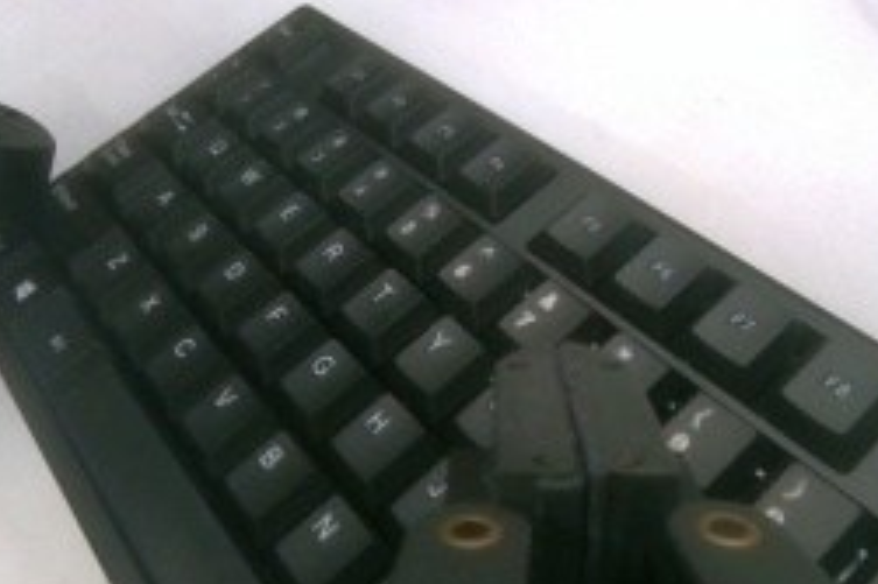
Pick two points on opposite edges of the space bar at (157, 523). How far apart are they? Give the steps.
True span ≈ 1.7 cm
Edges: (125, 545), (201, 495)
Span in the image = sqrt((201 - 125)^2 + (545 - 495)^2) = 91 px
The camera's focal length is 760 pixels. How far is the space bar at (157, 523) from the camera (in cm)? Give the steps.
Depth = focal length * true span / span in the image = 760 * 1.7 / 91 = 14.2 cm
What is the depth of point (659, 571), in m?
0.07
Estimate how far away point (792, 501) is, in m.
0.12
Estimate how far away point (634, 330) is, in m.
0.14
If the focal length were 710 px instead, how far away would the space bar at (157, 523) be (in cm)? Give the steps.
Depth = focal length * true span / span in the image = 710 * 1.7 / 91 = 13.3 cm
